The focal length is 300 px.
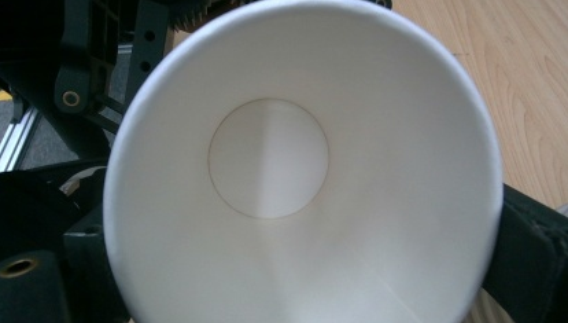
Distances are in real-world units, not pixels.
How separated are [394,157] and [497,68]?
313 millimetres

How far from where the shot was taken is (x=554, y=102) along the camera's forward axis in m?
0.29

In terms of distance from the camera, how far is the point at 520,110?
0.934 ft

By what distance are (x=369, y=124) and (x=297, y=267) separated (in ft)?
0.17

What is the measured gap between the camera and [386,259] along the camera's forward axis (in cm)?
8.7

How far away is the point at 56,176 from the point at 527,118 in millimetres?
558

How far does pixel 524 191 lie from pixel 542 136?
6.5cm

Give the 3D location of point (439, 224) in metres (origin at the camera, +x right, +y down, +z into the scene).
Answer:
(0.040, 0.016, 0.076)

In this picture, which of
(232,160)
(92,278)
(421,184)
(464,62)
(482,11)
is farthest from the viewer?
(482,11)

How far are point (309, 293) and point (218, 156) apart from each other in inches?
2.23

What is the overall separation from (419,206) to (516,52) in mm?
348

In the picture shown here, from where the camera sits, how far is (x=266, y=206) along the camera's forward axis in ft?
0.40

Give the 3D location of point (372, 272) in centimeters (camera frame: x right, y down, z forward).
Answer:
(2.6, 3.3, 8.8)

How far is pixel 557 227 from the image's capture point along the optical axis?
5.8 centimetres

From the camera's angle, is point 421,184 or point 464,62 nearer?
point 421,184

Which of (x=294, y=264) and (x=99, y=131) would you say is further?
(x=99, y=131)

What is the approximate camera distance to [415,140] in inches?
3.01

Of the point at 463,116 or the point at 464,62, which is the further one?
the point at 464,62

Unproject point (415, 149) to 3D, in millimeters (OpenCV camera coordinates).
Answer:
(34, -3, 78)

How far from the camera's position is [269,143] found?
115 millimetres

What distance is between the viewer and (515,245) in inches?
2.48

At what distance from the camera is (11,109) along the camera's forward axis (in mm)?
1012

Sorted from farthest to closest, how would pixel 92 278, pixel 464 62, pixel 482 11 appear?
pixel 482 11 > pixel 464 62 > pixel 92 278
